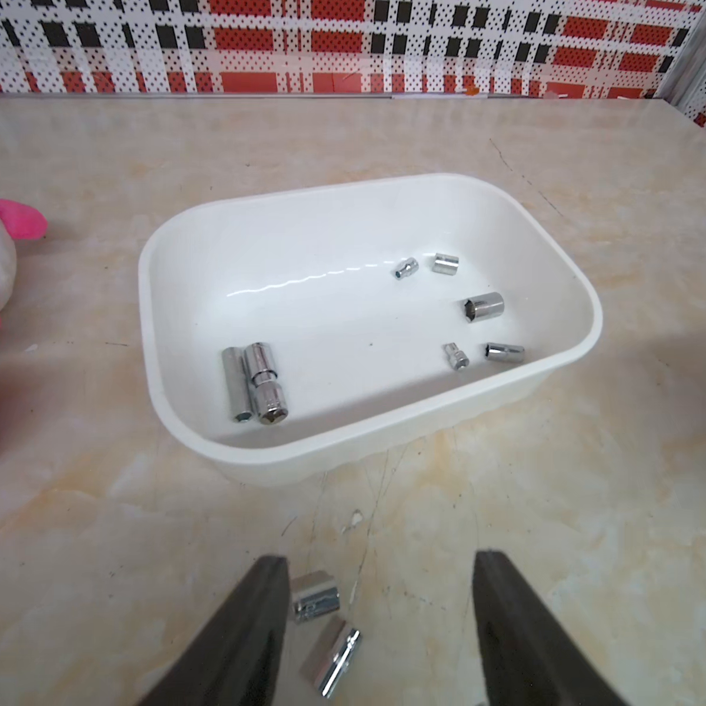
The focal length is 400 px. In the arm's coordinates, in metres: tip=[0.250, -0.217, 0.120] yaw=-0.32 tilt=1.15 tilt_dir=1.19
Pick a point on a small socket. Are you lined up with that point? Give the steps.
Small socket: pixel (445, 266)
Going straight down, the gripper lands at: (344, 627)
Gap right in the picture ≈ 0.068 m
Gap up in the picture ≈ 0.229 m
Picture right, in the arm's axes = (cos(yaw), sin(yaw)) = (cos(-0.32), sin(-0.32)) = (0.949, -0.315)
Picture up, in the arm's axes = (-sin(yaw), cos(yaw)) = (0.315, 0.949)
Move = gap right × picture right + gap up × picture up = 0.068 × (0.949, -0.315) + 0.229 × (0.315, 0.949) = (0.137, 0.196) m
New position = tip + move = (0.250, -0.217) + (0.137, 0.196) = (0.387, -0.021) m
Length of the move = √(0.137² + 0.196²) = 0.239 m
Lined up (within 0.02 m)? 0.239 ≥ 0.02, so no
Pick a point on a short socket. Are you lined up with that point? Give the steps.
Short socket: pixel (480, 307)
Going straight down, the gripper lands at: (344, 627)
Gap right in the picture ≈ 0.089 m
Gap up in the picture ≈ 0.183 m
Picture right, in the arm's axes = (cos(yaw), sin(yaw)) = (cos(-0.32), sin(-0.32)) = (0.949, -0.315)
Picture up, in the arm's axes = (-sin(yaw), cos(yaw)) = (0.315, 0.949)
Move = gap right × picture right + gap up × picture up = 0.089 × (0.949, -0.315) + 0.183 × (0.315, 0.949) = (0.142, 0.146) m
New position = tip + move = (0.250, -0.217) + (0.142, 0.146) = (0.392, -0.071) m
Length of the move = √(0.142² + 0.146²) = 0.204 m
Lined up (within 0.02 m)? 0.204 ≥ 0.02, so no
